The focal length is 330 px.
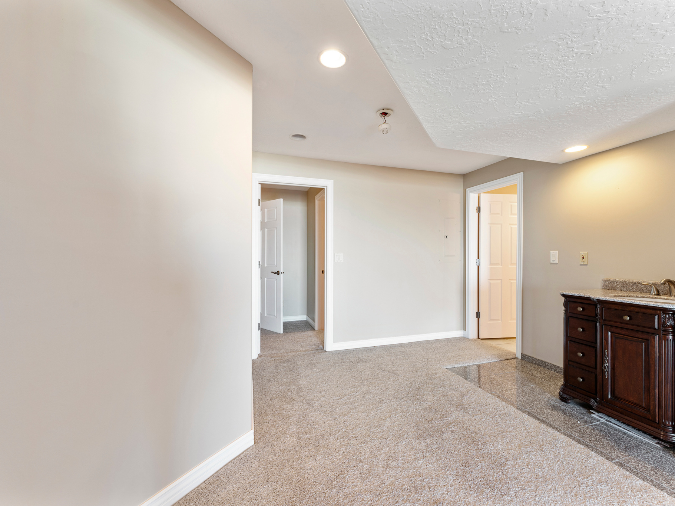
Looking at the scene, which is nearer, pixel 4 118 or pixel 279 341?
pixel 4 118

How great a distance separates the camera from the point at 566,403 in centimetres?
249

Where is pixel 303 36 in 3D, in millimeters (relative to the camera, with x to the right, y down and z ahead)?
(-167, -1100, 1707)

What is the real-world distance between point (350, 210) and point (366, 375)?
1874 mm

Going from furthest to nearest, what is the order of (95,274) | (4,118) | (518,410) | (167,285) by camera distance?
(518,410) → (167,285) → (95,274) → (4,118)

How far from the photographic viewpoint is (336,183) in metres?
3.92

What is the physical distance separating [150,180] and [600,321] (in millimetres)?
2852

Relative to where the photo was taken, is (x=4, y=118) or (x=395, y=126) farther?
(x=395, y=126)

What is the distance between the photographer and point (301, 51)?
1827 millimetres

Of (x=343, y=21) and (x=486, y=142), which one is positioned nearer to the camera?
(x=343, y=21)

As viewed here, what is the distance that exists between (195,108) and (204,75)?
195mm

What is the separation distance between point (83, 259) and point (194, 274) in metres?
0.49

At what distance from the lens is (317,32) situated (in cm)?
167

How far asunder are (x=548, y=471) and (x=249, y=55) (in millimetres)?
2743

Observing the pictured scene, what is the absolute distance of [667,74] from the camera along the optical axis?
156 cm

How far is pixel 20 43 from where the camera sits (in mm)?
1054

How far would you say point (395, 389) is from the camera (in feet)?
9.05

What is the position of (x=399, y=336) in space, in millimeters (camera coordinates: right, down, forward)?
(789, 1057, 4178)

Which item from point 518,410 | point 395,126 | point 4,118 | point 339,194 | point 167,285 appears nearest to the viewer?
point 4,118

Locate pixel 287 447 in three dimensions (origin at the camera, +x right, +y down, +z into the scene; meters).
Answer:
(-0.29, 1.13, 1.96)

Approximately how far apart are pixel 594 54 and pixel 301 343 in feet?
12.5

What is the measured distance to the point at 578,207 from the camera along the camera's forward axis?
2985mm

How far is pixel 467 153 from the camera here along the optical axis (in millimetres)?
3505
